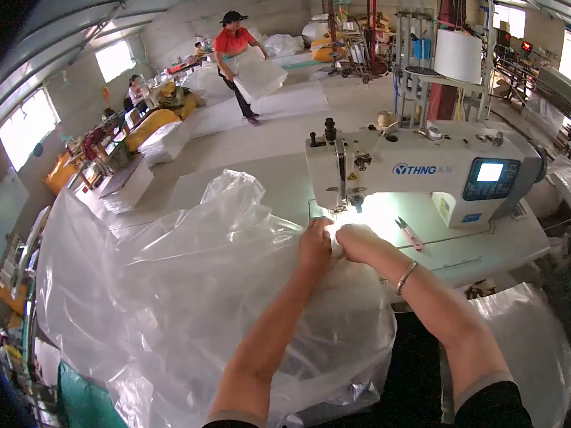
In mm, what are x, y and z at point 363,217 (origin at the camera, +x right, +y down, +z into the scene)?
(180, 7, 508)

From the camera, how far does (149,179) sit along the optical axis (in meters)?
2.156

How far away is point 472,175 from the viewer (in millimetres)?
307

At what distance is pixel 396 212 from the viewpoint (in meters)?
0.500

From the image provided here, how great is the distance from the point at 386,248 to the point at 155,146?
2.613m

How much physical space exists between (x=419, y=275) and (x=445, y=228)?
22.2 cm

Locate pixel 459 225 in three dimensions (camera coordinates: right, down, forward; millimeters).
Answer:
(402, 25, 418)

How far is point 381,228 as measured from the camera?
47.3 cm

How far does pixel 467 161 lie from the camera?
0.987 feet

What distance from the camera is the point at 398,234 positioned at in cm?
45.2

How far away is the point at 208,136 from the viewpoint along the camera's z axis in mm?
2311

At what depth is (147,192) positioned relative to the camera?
2.099m

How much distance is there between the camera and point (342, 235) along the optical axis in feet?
1.412

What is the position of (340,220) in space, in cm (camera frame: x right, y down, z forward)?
(12.6, 1.4, 51.2)
